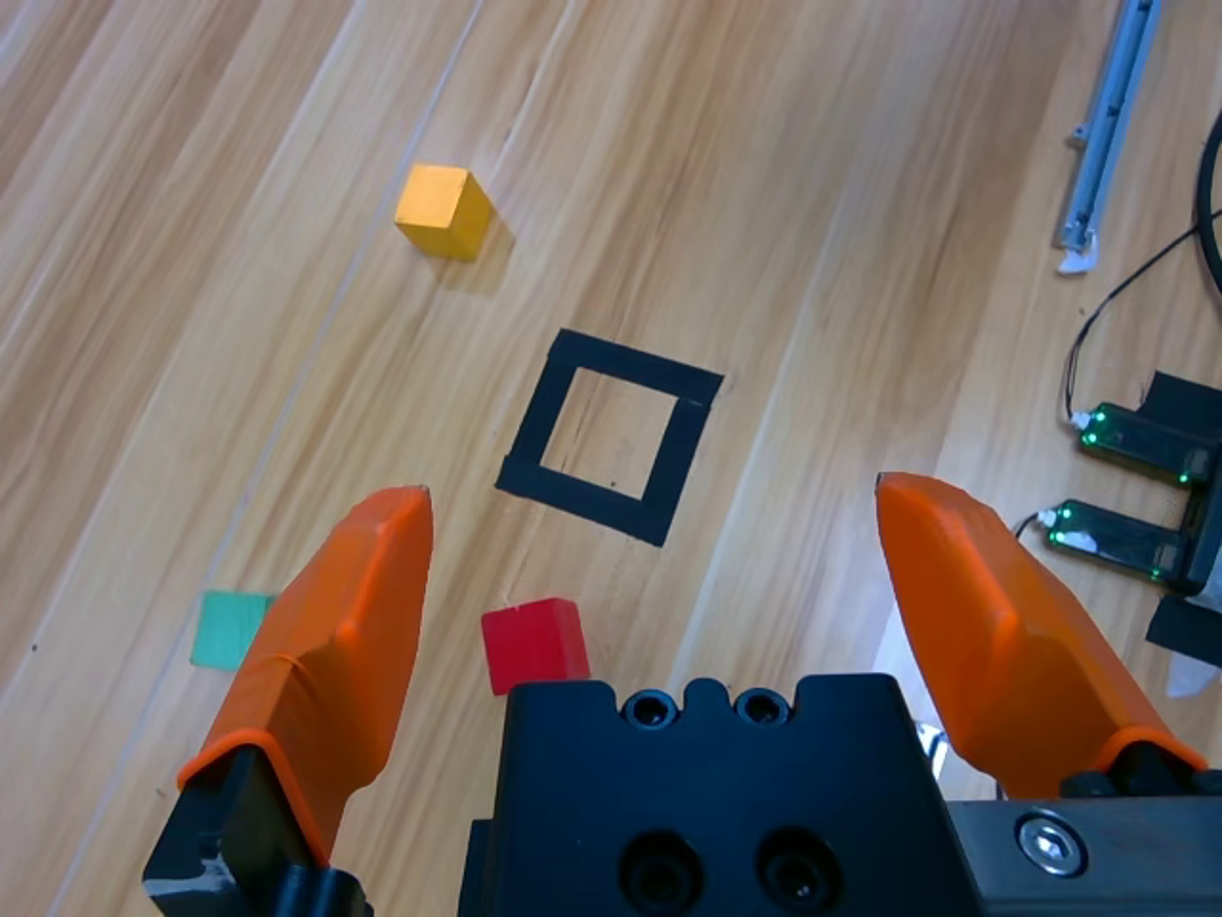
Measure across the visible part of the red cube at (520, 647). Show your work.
Actual span ≈ 4.8 cm
Edges: (487, 654), (581, 635)
Span in the image = √((581 - 487)² + (654 - 635)²) = 96 px
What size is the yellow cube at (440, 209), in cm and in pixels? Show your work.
Actual span ≈ 5.3 cm
Edges: (400, 196), (486, 225)
Span in the image = √((486 - 400)² + (225 - 196)²) = 91 px
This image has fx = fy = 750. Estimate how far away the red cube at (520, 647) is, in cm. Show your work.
Distance from the camera = focal length × actual span / span in the image = 750 × 4.8 / 96 = 37.5 cm
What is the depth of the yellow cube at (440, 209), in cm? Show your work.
Distance from the camera = focal length × actual span / span in the image = 750 × 5.3 / 91 = 43.7 cm
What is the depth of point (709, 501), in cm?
40.4
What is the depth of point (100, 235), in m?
0.547
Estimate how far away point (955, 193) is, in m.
0.417
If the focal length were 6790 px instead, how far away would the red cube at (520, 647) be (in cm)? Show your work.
Distance from the camera = focal length × actual span / span in the image = 6790 × 4.8 / 96 = 339.5 cm
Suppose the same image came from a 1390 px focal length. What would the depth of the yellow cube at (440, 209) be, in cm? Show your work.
Distance from the camera = focal length × actual span / span in the image = 1390 × 5.3 / 91 = 81.0 cm
